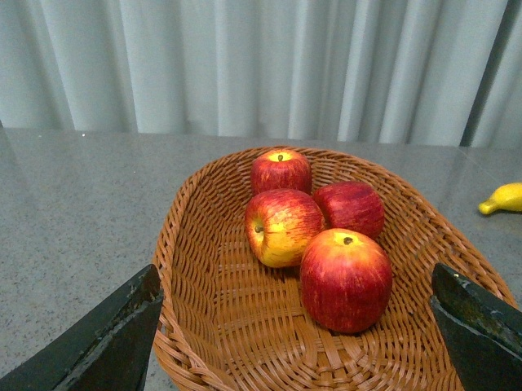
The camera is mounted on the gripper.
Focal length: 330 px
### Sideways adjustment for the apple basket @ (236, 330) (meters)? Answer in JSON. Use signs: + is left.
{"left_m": 0.027}

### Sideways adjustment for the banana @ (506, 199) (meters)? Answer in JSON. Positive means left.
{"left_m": -0.307}

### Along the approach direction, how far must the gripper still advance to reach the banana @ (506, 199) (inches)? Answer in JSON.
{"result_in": 11.0}

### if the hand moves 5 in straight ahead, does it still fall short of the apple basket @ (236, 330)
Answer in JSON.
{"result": false}

